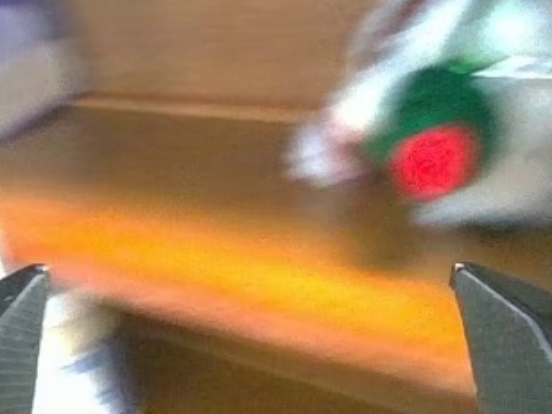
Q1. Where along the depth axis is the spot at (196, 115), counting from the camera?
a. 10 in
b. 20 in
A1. b.

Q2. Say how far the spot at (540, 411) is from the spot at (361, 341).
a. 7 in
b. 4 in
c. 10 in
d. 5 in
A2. d.

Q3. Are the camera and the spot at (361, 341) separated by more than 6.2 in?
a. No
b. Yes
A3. b.

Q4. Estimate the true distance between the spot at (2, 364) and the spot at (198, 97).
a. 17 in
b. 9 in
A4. a.

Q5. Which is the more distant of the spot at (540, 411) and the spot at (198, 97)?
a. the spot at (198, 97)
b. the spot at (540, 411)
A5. a.

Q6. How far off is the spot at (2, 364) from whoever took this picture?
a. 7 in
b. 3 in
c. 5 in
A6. b.

